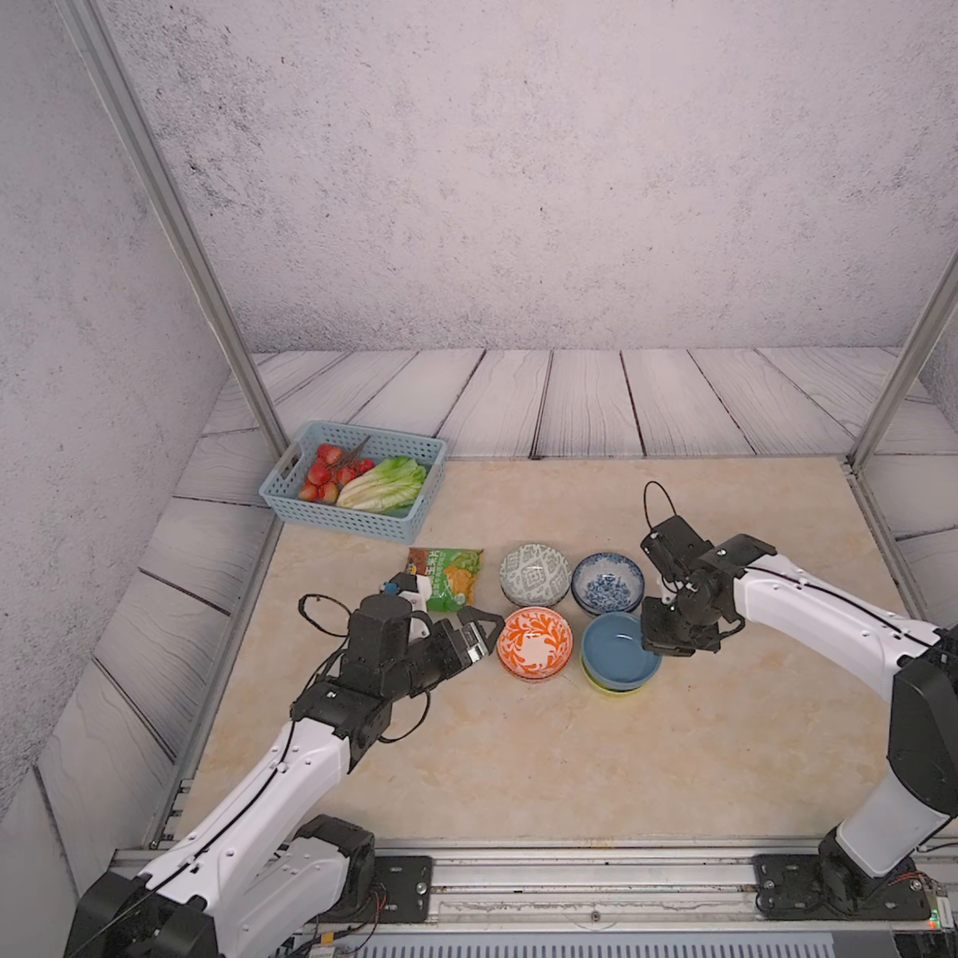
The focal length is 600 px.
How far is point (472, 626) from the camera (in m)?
0.732
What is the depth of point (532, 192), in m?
0.881
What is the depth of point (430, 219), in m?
0.913
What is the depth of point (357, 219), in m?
0.909
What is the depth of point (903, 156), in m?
0.849
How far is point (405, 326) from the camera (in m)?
1.048
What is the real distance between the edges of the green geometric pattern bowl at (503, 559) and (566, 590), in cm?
11.5
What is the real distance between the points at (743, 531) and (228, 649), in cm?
93.1
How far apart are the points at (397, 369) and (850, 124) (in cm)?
79.4
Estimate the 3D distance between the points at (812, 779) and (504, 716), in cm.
44.1
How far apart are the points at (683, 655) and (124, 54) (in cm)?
103.4
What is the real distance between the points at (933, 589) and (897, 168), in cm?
68.8
